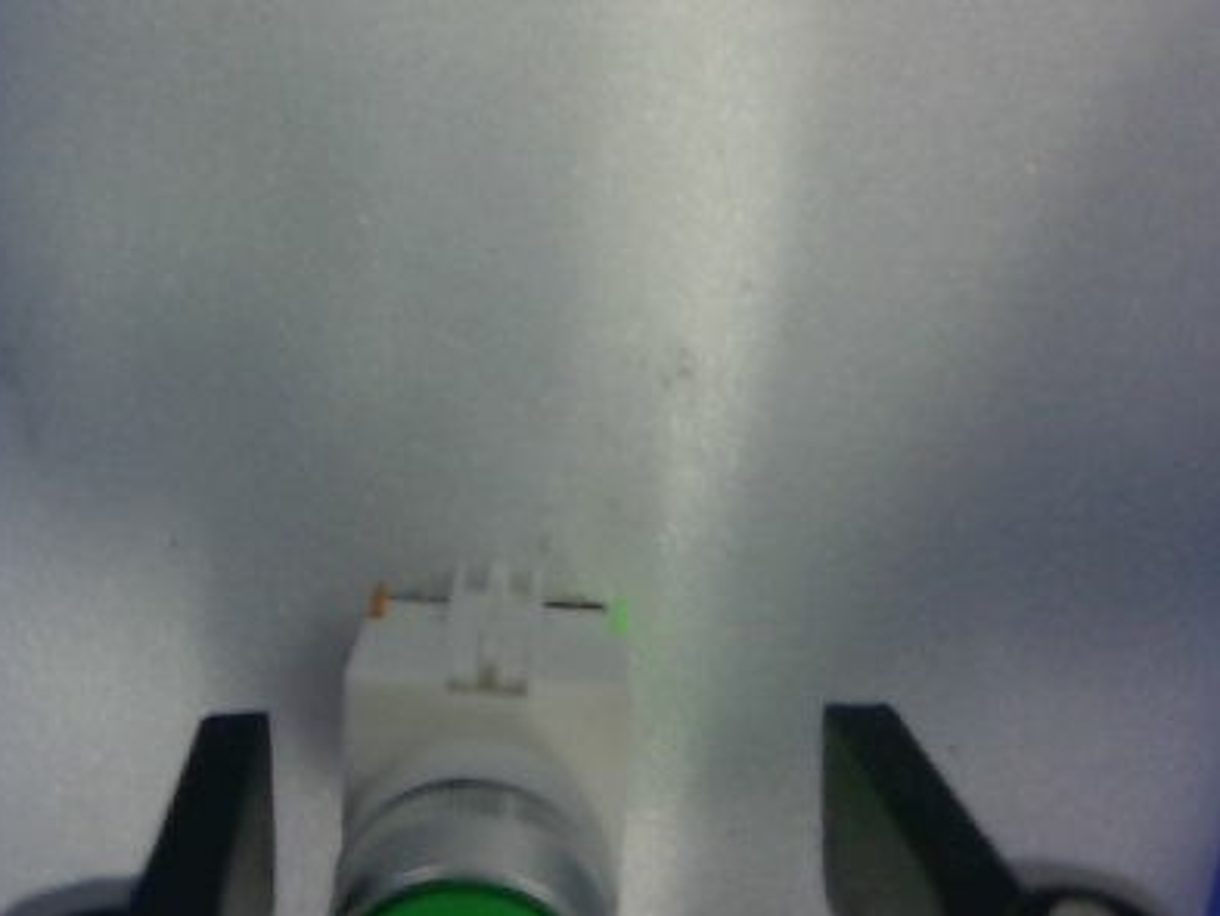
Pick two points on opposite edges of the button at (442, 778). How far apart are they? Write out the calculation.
Actual span ≈ 3.5 cm
Edges: (342, 775), (622, 785)
Apparent span = √((622 - 342)² + (785 - 775)²) = 280 px
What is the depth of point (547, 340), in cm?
20.0
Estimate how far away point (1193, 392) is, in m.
0.196
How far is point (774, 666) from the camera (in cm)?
20.7
